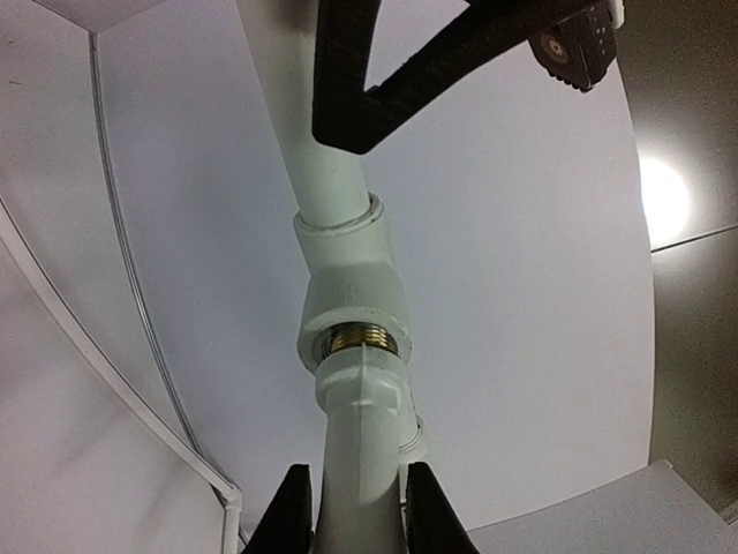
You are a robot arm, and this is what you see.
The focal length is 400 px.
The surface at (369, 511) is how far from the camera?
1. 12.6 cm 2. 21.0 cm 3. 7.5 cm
3

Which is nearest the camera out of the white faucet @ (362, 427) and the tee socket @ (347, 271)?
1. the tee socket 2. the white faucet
2

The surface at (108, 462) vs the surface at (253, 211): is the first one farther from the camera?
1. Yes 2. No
2

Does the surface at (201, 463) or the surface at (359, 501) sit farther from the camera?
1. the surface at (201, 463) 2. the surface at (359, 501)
1

